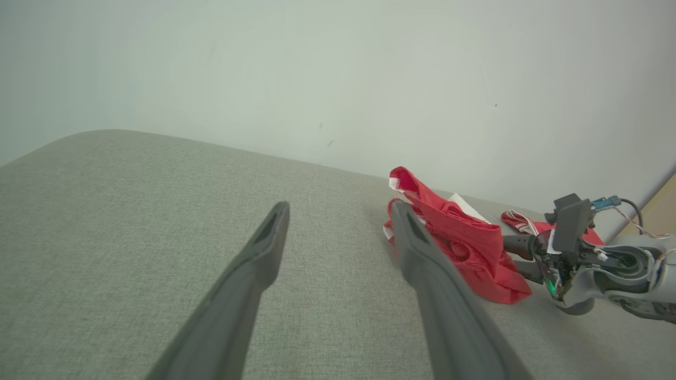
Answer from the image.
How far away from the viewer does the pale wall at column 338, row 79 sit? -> Approximately 0.508 metres
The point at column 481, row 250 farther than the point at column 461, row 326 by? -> Approximately 0.210 metres
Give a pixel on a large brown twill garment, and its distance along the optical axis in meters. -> No large brown twill garment in view
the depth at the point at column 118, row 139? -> Approximately 0.355 metres
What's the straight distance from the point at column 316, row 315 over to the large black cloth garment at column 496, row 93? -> Not in view
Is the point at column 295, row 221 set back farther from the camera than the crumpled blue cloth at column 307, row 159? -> No crumpled blue cloth in view
